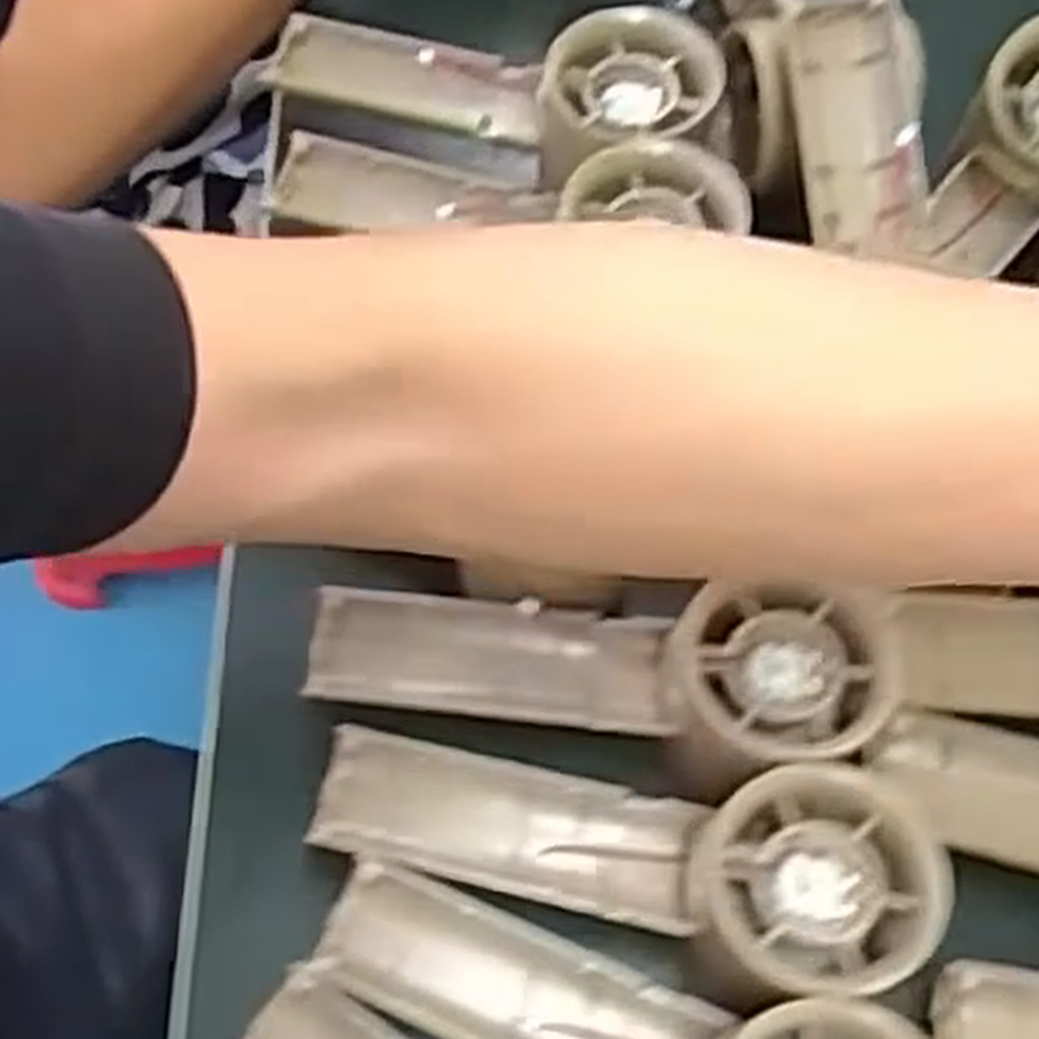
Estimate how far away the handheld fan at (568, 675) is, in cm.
35.3
